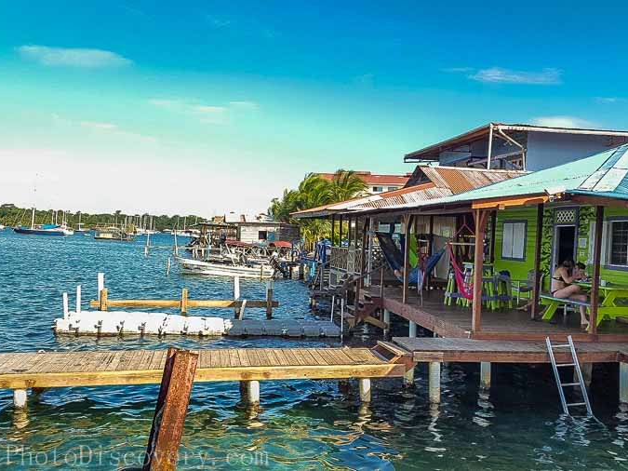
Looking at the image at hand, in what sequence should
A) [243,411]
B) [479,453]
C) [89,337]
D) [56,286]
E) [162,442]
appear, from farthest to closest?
[56,286]
[89,337]
[243,411]
[479,453]
[162,442]

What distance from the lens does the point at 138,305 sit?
18654 mm

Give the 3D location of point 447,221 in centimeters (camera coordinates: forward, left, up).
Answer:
(2082, -457, 49)

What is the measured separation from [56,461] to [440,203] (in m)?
8.14

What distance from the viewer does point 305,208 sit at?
49.0 meters

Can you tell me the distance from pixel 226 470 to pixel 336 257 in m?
14.6

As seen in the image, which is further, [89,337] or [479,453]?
[89,337]

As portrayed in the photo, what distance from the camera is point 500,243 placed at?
1763cm

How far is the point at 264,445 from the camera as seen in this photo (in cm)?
875

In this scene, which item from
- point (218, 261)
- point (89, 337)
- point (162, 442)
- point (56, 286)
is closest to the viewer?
point (162, 442)

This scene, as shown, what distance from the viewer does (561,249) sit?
14.7m

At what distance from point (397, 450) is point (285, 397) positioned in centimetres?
308

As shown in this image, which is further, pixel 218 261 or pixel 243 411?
pixel 218 261

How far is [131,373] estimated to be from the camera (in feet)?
29.8

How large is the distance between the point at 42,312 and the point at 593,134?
70.6ft

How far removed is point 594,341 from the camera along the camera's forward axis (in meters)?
10.4

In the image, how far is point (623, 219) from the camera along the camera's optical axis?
12336 millimetres

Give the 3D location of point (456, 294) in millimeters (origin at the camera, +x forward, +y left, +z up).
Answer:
(13172, -3075, -1275)

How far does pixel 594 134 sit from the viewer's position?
77.4 feet

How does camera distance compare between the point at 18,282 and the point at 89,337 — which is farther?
the point at 18,282

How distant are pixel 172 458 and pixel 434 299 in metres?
11.7

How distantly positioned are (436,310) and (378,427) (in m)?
4.85

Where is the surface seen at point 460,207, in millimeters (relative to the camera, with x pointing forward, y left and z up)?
(12005, -2895, 558)
